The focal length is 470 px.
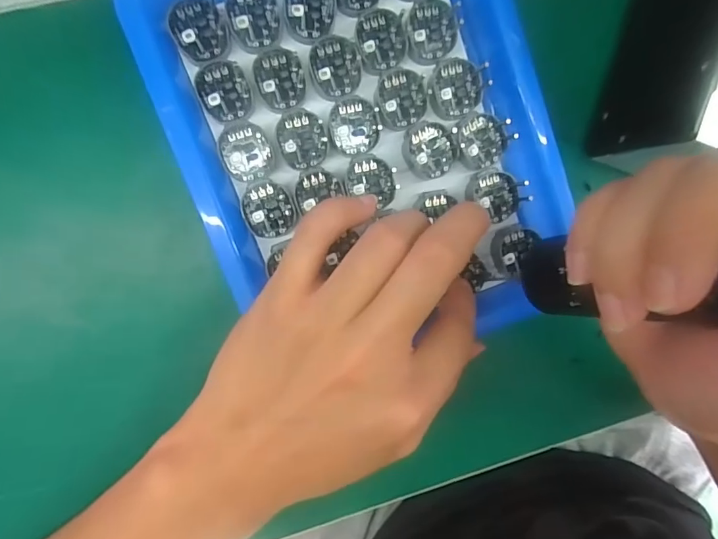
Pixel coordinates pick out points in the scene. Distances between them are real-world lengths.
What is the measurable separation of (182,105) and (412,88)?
0.109 meters

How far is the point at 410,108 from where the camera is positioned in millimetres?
235

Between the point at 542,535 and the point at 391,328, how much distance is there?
0.218m

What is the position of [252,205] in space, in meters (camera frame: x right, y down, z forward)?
(-0.052, -0.031, 0.230)

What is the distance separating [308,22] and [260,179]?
0.078m

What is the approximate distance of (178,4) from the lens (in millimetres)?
214

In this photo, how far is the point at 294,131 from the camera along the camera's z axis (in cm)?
22.9

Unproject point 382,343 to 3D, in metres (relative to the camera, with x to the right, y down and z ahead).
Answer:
(0.008, 0.026, 0.164)

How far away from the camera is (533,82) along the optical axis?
22.8cm

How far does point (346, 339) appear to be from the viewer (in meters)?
0.169

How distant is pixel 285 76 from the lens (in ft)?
0.750

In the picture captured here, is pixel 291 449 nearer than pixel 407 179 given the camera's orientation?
Yes

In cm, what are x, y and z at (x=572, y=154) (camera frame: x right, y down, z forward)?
(11.8, -6.4, 25.7)

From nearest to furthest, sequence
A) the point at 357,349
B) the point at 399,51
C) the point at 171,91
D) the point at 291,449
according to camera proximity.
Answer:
the point at 357,349
the point at 291,449
the point at 171,91
the point at 399,51

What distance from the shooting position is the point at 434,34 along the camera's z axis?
0.766ft

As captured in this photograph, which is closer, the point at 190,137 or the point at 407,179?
the point at 190,137

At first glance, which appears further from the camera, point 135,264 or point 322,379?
point 135,264

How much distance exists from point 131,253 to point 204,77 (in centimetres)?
9.3

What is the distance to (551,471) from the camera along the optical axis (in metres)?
0.316

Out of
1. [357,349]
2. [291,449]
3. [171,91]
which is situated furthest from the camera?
[171,91]

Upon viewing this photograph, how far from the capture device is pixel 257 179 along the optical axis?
23.1 cm

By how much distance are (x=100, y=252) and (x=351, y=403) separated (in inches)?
6.03

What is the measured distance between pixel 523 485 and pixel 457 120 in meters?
0.251
